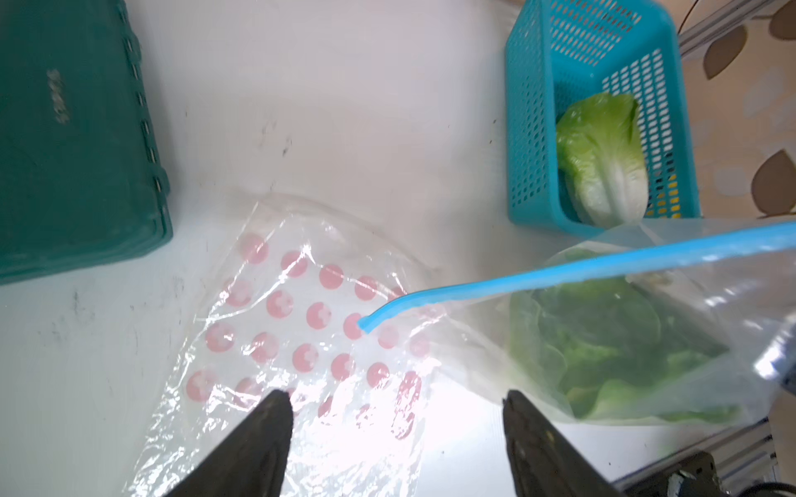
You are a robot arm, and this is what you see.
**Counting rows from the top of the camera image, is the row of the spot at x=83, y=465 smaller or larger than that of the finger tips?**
The row number is larger for the spot at x=83, y=465.

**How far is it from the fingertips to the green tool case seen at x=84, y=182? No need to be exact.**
Something like 267 mm.

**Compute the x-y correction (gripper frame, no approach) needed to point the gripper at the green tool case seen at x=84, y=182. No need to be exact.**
It's 227 mm left and 38 mm up.

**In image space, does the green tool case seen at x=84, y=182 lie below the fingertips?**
No.

